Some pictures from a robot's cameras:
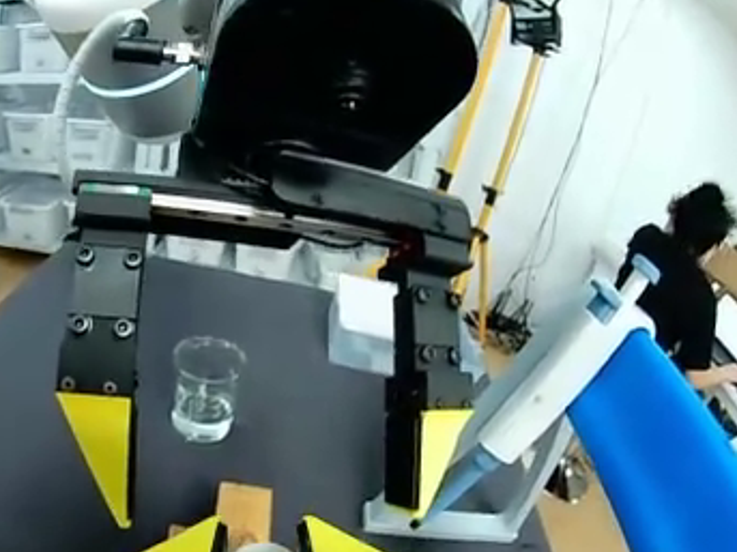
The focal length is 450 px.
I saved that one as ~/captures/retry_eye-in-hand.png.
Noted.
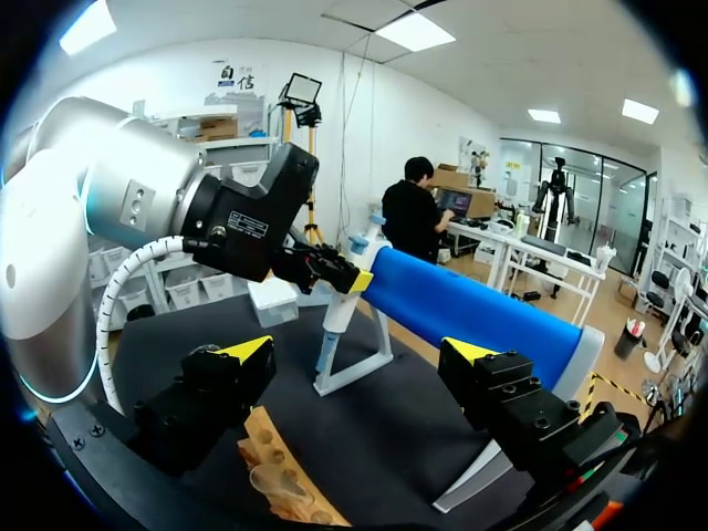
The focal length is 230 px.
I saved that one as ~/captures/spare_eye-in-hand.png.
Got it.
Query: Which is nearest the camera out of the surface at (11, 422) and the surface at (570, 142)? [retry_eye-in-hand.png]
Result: The surface at (11, 422)
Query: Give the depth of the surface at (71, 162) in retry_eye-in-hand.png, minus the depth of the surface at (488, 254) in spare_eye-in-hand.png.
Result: -1.30 m
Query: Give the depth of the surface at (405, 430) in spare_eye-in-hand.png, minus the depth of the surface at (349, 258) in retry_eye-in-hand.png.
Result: -1.87 m
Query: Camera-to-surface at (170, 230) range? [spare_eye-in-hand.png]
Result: 0.12 m
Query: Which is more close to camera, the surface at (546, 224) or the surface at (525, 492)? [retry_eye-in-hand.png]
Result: The surface at (525, 492)
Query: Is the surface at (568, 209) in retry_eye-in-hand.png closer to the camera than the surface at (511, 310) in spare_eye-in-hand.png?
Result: Nope
